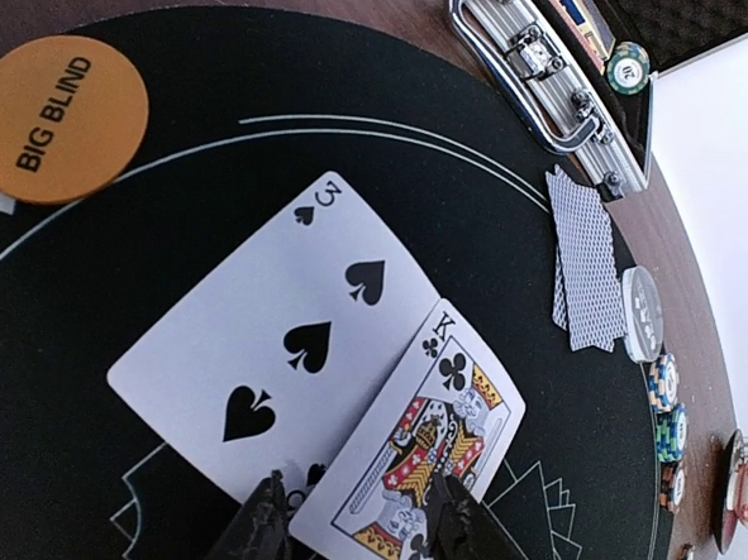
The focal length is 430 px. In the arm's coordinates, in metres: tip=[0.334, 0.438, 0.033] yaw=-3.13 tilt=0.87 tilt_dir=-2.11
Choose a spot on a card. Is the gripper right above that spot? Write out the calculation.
Card: at (444, 416)
Spot straight below the gripper: (334, 487)
Error right in the image: about 0.039 m
Error up in the image: about 0.017 m
Image right, in the arm's axes = (cos(yaw), sin(yaw)) = (cos(-3.13), sin(-3.13)) = (-1.000, -0.012)
Image up, in the arm's axes = (-sin(yaw), cos(yaw)) = (0.012, -1.000)
Move = error right * image right + error up * image up = 0.039 * (-1.000, -0.012) + 0.017 * (0.012, -1.000) = (-0.039, -0.017) m
Goal = tip + move = (0.334, 0.438) + (-0.039, -0.017) = (0.295, 0.421) m
Length of the move = sqrt((-0.039)^2 + (-0.017)^2) = 0.043 m
Lined up (within 0.02 m)? 0.043 >= 0.02, so no
